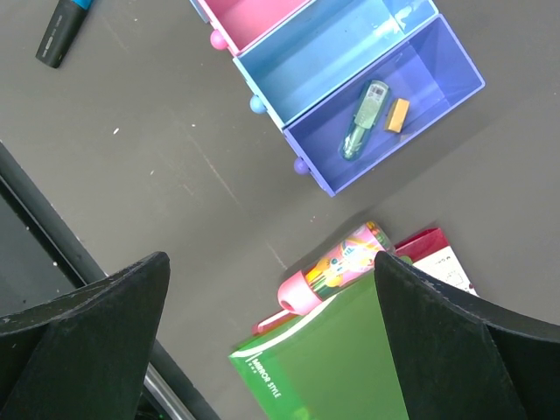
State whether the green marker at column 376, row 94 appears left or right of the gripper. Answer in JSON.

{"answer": "right"}

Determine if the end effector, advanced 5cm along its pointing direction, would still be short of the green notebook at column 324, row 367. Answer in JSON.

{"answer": false}

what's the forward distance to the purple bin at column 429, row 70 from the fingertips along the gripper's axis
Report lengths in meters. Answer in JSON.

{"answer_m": 0.265}

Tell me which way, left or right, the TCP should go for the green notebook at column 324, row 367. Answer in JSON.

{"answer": "right"}

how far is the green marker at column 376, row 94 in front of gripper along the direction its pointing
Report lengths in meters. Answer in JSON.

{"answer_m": 0.237}

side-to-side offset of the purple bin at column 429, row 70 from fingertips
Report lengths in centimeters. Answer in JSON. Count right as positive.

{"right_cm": 16.2}

